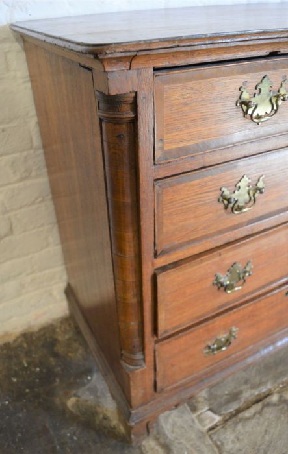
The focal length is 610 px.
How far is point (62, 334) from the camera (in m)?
1.91
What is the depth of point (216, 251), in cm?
138.8
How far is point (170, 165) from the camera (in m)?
1.22
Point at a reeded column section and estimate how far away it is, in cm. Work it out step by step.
Position in the image: (123, 216)
Edges: (116, 95), (133, 366)
Size in the image = sqrt((133 - 116)^2 + (366 - 95)^2) = 272 px
True size: about 54.7 cm
Distance = focal length * true size / size in the image = 610 * 54.7 / 272 = 122.7 cm
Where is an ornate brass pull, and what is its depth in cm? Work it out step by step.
Position in the image: (242, 195)
Edges: (224, 205), (264, 182)
Size in the image = sqrt((264 - 224)^2 + (205 - 182)^2) = 46 px
True size: about 10.1 cm
Distance = focal length * true size / size in the image = 610 * 10.1 / 46 = 133.9 cm
